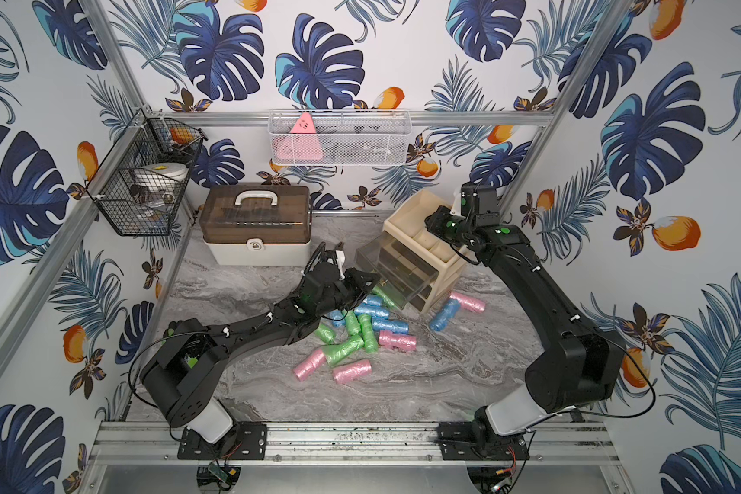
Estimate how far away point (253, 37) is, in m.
0.80
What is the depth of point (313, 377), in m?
0.86
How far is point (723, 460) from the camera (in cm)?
53.8
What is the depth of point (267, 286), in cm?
103.9
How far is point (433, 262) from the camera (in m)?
0.79
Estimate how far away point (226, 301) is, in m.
1.00
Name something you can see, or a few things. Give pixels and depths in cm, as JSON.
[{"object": "pink roll", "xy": [309, 364], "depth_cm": 86.0}, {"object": "pink roll", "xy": [405, 343], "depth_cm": 88.7}, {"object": "pink roll", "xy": [470, 303], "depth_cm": 96.8}, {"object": "blue roll", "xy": [378, 324], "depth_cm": 91.8}, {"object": "pink triangle", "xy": [302, 143], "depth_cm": 90.9}, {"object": "green roll", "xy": [332, 354], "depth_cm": 86.0}]
